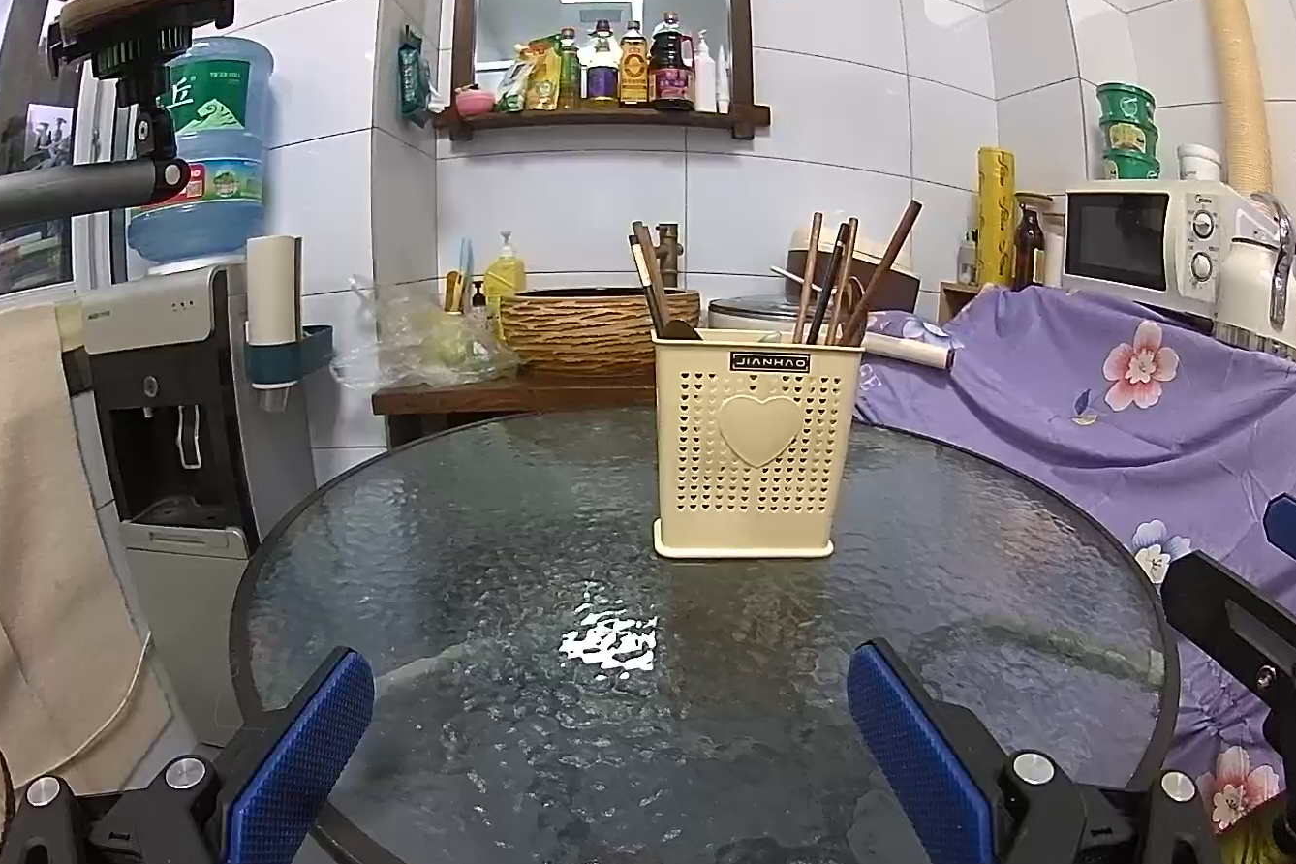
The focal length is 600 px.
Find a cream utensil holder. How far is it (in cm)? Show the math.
Position in the image: (747, 446)
Edge pixels: (657, 444), (846, 443)
Span in the image = √((846 − 657)² + (444 − 443)²) = 189 px
True span ≈ 13.0 cm
Distance from the camera = focal length × true span ÷ span in the image = 600 × 13.0 ÷ 189 = 41.3 cm
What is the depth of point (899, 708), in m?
0.088
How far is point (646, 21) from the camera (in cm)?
111.8
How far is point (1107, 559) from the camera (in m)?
0.383
